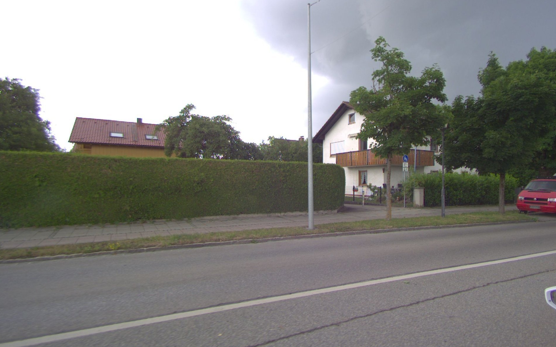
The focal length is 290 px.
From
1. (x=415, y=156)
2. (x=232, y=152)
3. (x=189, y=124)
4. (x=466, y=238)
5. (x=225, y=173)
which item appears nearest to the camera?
(x=466, y=238)

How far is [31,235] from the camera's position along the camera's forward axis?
7.51 metres

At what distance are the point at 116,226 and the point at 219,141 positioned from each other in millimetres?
7903

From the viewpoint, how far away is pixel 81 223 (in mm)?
8809

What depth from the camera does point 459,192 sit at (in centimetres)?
1881

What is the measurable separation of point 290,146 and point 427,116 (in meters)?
27.5

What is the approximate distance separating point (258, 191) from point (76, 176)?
5954 mm

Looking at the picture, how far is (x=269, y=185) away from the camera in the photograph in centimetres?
1163

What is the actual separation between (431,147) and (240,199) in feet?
67.5

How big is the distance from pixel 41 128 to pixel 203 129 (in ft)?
22.2

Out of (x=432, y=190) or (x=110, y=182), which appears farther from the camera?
(x=432, y=190)

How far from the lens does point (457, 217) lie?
11.8m

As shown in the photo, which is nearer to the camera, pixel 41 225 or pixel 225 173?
pixel 41 225

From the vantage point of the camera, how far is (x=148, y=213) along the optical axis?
962cm

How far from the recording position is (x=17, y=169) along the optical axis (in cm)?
778

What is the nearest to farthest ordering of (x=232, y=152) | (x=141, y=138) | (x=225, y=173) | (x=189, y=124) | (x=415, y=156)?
(x=225, y=173) → (x=189, y=124) → (x=232, y=152) → (x=415, y=156) → (x=141, y=138)

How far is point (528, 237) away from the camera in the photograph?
26.4 ft

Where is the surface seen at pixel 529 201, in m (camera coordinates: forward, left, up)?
(15.01, -13.04, -1.42)

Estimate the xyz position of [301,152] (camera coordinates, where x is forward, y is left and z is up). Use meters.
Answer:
(38.45, -3.08, 2.67)

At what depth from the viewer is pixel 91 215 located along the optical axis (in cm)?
878

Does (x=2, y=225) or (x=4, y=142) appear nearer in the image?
(x=2, y=225)

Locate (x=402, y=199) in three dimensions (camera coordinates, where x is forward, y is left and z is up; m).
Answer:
(19.70, -8.44, -1.70)

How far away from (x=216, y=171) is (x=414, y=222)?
732cm
